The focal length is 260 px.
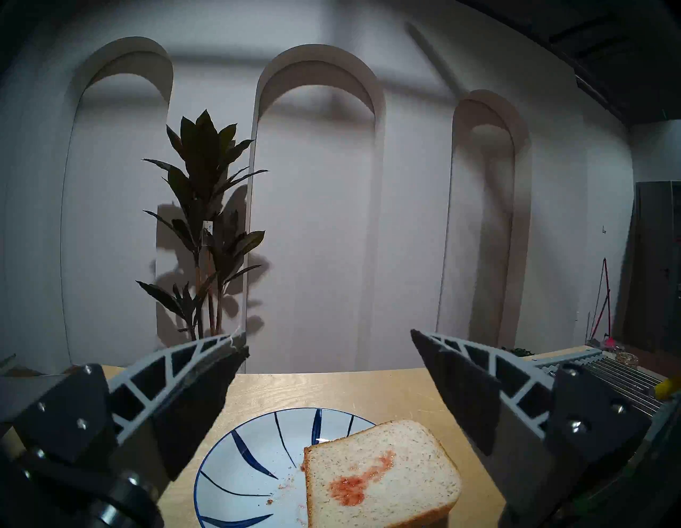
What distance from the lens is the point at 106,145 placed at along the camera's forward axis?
53.63 inches

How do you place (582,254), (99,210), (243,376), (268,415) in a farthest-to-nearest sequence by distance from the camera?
(582,254) → (99,210) → (243,376) → (268,415)

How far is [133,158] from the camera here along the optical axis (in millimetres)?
1412

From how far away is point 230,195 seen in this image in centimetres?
140.1

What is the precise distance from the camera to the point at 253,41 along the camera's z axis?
4.390 feet

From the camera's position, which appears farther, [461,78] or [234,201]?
[461,78]

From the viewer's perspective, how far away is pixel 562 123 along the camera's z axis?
1886 millimetres

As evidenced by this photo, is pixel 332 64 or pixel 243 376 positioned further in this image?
pixel 332 64

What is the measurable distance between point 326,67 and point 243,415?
2004 mm

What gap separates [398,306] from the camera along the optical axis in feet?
5.512

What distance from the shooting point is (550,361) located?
13.37 inches

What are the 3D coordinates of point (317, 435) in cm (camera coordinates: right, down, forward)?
(-2.1, 20.3, 28.4)

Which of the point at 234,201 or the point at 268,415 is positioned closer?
the point at 268,415

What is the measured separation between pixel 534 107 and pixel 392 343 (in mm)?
2221

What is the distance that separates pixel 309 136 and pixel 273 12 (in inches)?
32.17

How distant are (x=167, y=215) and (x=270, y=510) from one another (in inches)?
59.96

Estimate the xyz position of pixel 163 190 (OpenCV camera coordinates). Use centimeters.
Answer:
(-95.3, -39.2, 134.0)

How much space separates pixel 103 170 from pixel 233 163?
888mm

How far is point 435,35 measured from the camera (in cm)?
157.0

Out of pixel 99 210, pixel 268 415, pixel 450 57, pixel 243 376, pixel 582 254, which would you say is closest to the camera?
pixel 268 415

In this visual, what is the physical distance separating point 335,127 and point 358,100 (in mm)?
262

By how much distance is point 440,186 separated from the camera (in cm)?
166.6

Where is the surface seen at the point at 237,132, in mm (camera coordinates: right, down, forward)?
(-542, -720, 1379)
